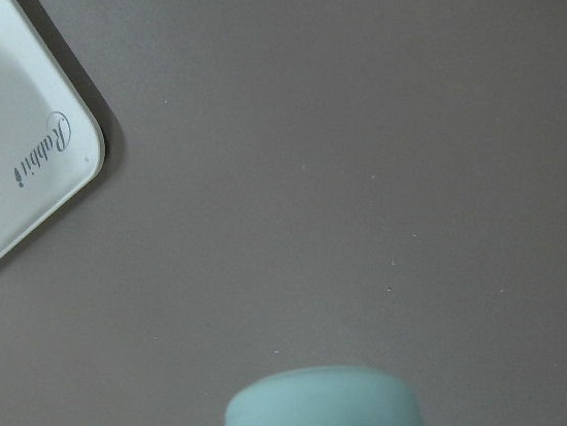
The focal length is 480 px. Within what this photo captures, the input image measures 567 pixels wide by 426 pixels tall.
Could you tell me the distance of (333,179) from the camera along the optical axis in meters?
0.319

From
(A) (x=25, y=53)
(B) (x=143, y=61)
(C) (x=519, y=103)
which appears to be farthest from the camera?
(A) (x=25, y=53)

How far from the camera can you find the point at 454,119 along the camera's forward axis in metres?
0.281

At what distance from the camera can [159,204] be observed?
37.8 centimetres

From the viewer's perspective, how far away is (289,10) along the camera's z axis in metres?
0.298

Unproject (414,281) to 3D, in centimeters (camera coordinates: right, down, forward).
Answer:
(8.8, 4.5, 31.8)

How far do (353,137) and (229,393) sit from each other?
24.2 centimetres

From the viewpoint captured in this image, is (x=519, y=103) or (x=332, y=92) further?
(x=332, y=92)

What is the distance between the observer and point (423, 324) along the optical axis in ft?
1.066

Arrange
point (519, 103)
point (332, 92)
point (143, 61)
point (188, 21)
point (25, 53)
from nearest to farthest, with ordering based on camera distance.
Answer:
1. point (519, 103)
2. point (332, 92)
3. point (188, 21)
4. point (143, 61)
5. point (25, 53)

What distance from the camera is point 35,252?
0.444 m

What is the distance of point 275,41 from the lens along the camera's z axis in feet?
1.005

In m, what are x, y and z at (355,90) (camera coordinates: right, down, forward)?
(0.045, -0.076, 0.297)

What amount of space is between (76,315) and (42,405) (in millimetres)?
138

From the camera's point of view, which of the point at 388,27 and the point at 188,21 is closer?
the point at 388,27

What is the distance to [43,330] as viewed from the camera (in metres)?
0.472

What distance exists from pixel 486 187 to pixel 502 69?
68 millimetres

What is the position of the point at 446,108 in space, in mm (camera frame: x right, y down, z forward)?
(96, -61, 280)

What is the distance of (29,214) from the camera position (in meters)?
0.425

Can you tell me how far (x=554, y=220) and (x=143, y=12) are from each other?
0.299 meters

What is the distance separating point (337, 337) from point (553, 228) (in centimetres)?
16.3

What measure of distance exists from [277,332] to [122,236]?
0.496 ft
